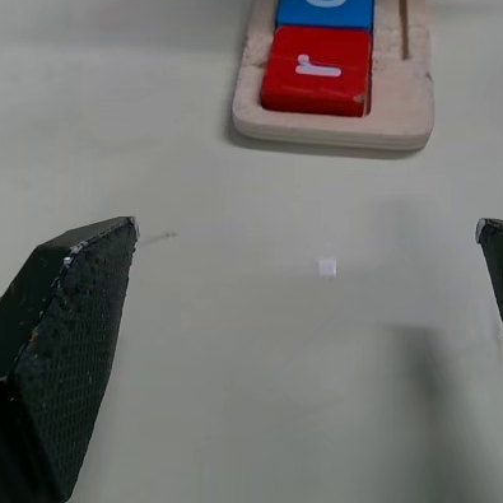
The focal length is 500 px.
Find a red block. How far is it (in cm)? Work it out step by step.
Location: (317, 73)
Edge pixels: (266, 67), (369, 74)
Span in the image = √((369 − 266)² + (74 − 67)²) = 103 px
True span ≈ 3.1 cm
Depth = focal length × true span ÷ span in the image = 500 × 3.1 ÷ 103 = 15.0 cm
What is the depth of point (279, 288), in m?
0.126
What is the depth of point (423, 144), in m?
0.147
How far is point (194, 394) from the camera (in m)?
0.112
